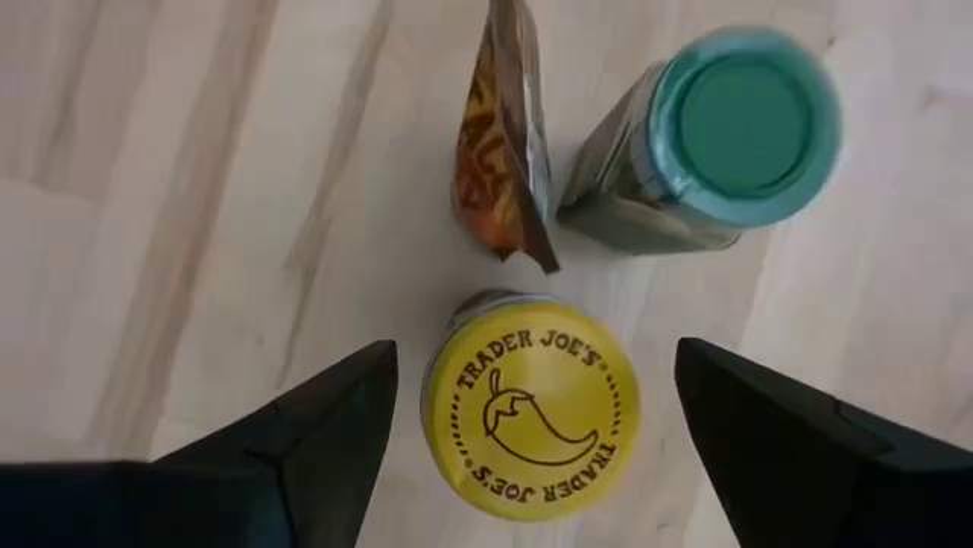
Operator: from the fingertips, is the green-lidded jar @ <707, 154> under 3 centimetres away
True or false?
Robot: false
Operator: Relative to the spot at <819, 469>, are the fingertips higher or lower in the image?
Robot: higher
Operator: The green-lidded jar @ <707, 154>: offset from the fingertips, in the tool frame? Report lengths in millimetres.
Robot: right 38 millimetres / up 42 millimetres / forward 16 millimetres
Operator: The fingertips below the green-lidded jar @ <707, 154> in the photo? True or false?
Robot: true
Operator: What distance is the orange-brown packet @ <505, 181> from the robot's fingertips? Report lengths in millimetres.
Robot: approx. 40 millimetres
